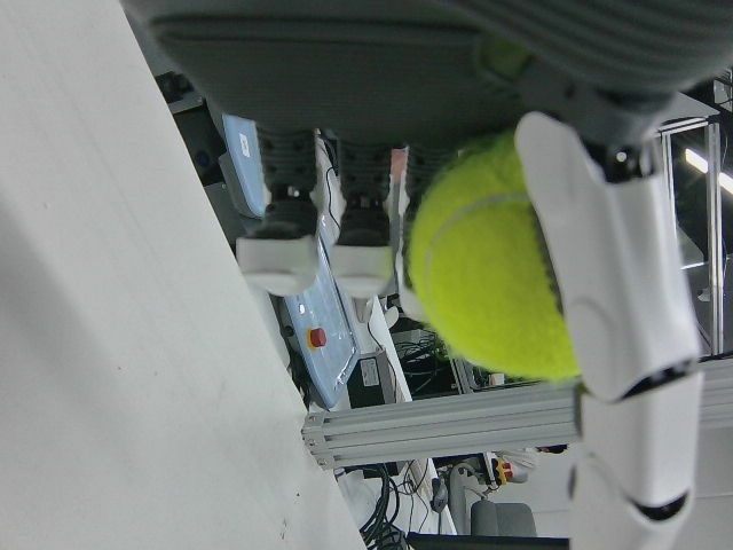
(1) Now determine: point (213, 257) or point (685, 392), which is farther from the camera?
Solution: Point (213, 257).
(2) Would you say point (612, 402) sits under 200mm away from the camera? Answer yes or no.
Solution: Yes.
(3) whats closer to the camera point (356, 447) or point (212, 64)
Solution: Point (212, 64).
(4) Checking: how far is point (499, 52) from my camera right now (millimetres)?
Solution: 85mm.
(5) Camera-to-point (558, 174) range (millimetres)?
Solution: 86mm.
